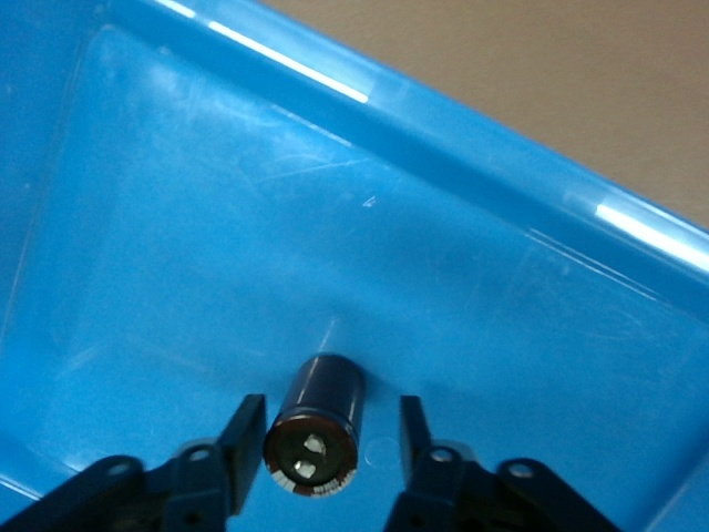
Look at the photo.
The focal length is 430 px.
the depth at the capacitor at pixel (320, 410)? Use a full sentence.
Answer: The camera is separated from the capacitor at pixel (320, 410) by 13.5 centimeters.
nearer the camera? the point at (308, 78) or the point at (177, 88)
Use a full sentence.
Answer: Looking at the point at (308, 78) and the point at (177, 88), the camera sits closer to the point at (308, 78).
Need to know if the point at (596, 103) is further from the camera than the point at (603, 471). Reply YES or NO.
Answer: NO
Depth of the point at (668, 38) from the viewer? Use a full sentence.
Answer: The point at (668, 38) is at a depth of 14.0 centimeters.
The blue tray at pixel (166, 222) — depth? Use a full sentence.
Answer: The depth of the blue tray at pixel (166, 222) is 16.9 centimeters.
